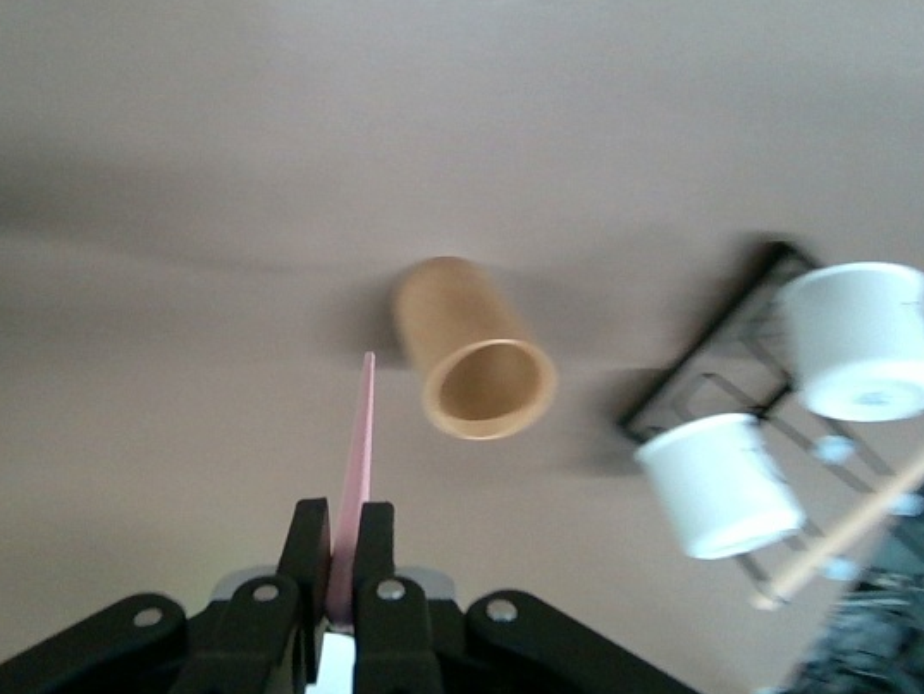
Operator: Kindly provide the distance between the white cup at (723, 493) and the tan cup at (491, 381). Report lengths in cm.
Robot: 19.3
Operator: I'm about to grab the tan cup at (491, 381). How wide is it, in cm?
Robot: 7.7
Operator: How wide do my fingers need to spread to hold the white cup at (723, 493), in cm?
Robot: 8.8
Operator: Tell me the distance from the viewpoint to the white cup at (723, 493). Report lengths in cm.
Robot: 48.8
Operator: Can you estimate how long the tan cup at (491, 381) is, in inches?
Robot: 5.7
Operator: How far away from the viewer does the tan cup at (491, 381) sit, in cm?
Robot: 48.1
